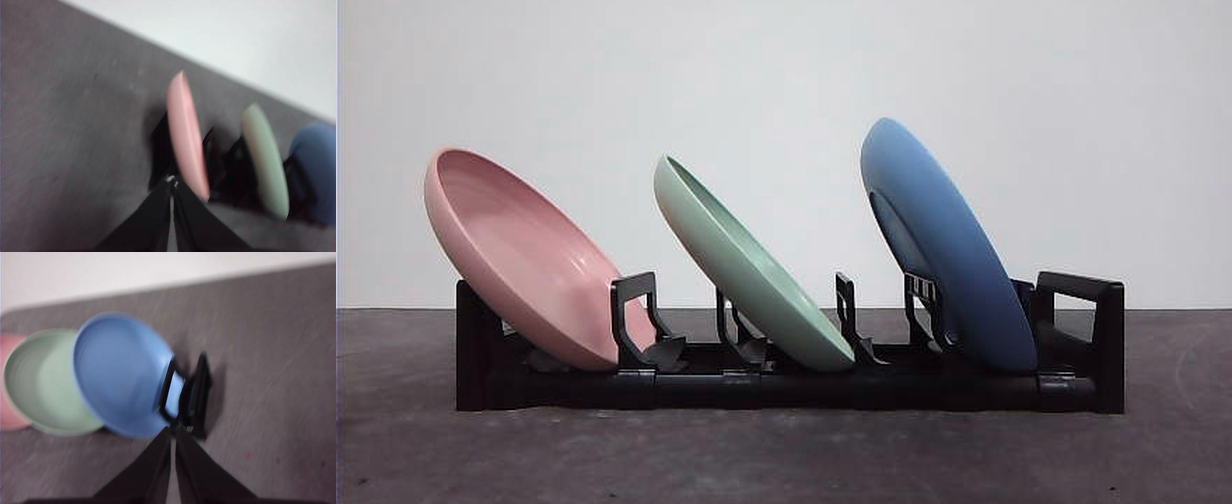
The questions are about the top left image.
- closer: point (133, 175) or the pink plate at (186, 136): the pink plate at (186, 136)
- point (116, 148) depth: 40 cm
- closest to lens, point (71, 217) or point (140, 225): point (140, 225)
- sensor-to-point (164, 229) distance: 10 cm
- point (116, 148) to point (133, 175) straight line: 5 cm
